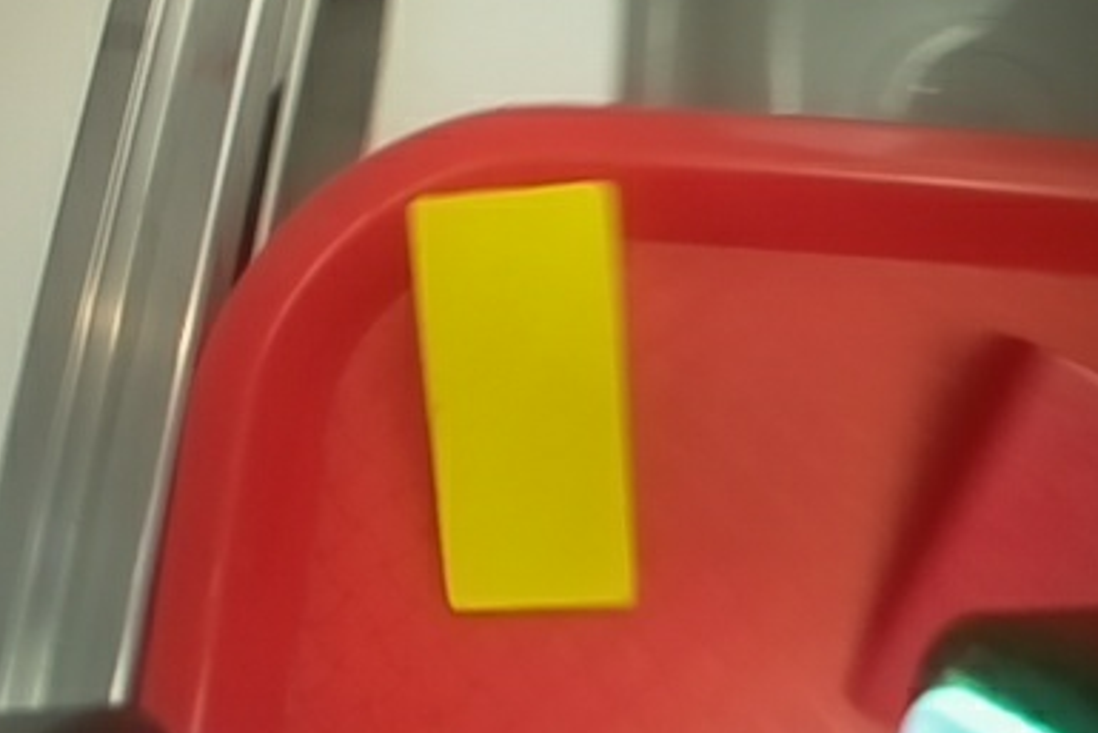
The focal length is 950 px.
Lengthwise, the yellow block seen at (529,392) comes in at around 6.4 cm.
Measured across, the yellow block seen at (529,392) comes to 3.1 cm.
Measured from the camera, the yellow block seen at (529,392) is 14.2 cm away.
